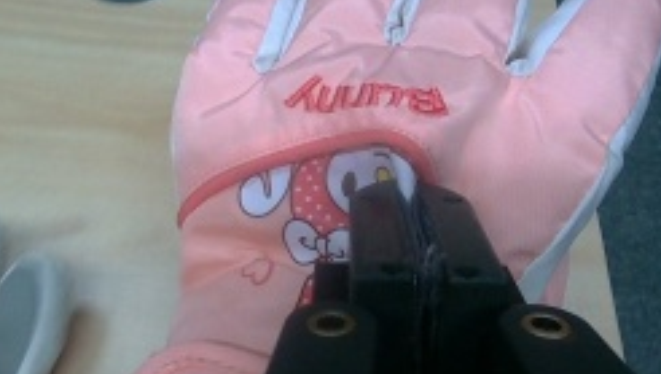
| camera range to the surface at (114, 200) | 25.6 centimetres |
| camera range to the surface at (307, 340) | 6.8 centimetres |
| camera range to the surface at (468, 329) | 7.7 centimetres |
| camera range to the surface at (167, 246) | 24.4 centimetres |
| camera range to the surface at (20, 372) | 19.0 centimetres |
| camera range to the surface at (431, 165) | 12.4 centimetres |
